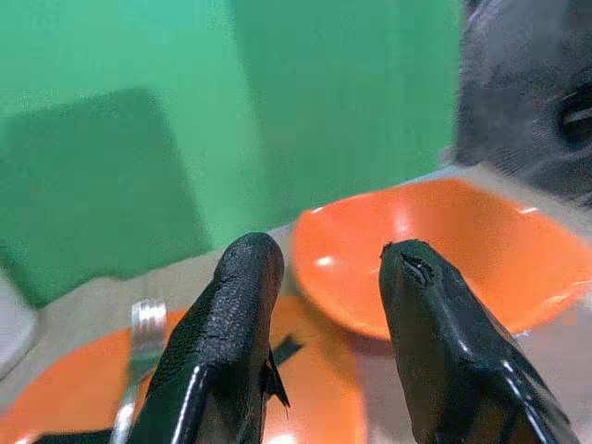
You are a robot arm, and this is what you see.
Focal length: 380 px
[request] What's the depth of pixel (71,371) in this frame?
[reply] 28.7 centimeters
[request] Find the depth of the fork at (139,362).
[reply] 28.1 centimeters
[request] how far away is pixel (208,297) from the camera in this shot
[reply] 6.9 centimeters
